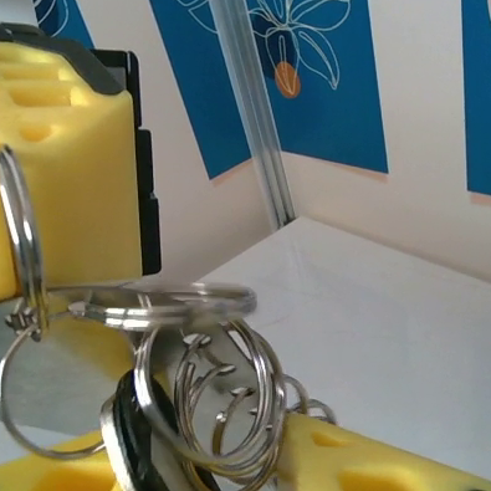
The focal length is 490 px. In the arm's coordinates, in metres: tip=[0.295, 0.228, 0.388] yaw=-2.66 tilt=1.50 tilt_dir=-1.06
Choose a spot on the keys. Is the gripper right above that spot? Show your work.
Keys: at (141, 460)
Spot straight below the gripper: (227, 436)
Offset right in the picture ≈ -0.007 m
Offset up in the picture ≈ -0.018 m
Picture right, in the arm's axes = (cos(yaw), sin(yaw)) = (cos(-2.66), sin(-2.66)) = (-0.886, -0.463)
Picture up, in the arm's axes = (-sin(yaw), cos(yaw)) = (0.463, -0.886)
Move = offset right × picture right + offset up × picture up = -0.007 × (-0.886, -0.463) + (-0.018) × (0.463, -0.886) = (-0.002, 0.019) m
Goal = tip + move = (0.295, 0.228) + (-0.002, 0.019) = (0.293, 0.247) m
Length of the move = √((-0.002)² + 0.019²) = 0.019 m
Lined up (within 0.02 m)? 0.019 < 0.02, so yes
